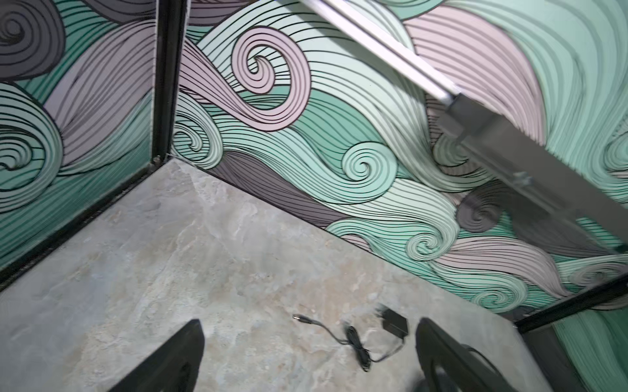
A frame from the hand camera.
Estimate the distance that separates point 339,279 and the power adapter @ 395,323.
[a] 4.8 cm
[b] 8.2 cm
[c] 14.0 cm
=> c
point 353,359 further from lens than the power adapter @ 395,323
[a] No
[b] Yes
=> a
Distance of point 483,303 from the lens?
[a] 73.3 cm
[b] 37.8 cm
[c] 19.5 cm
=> a
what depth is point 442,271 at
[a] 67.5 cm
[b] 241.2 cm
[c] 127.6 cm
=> a
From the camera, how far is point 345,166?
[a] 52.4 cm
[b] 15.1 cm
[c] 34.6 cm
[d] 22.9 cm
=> a
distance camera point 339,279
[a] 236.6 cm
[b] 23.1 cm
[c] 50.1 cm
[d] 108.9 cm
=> c
